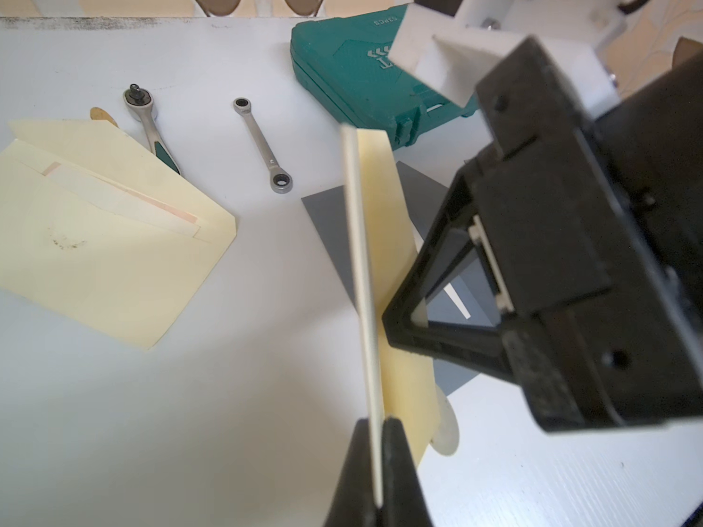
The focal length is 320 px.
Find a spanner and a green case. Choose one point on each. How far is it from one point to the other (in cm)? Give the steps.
Spanner: pixel (281, 179), depth ≈ 33.2 cm
Green case: pixel (366, 91), depth ≈ 34.9 cm
Difference across the image ≈ 13.0 cm
Depth difference = 34.9 - 33.2 = 1.7 cm
Total distance = √(difference across the image² + depth difference²) = √(13.0² + 1.7²) = 13.1 cm
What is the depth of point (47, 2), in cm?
39.4
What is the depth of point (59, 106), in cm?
32.4
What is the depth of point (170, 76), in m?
0.377
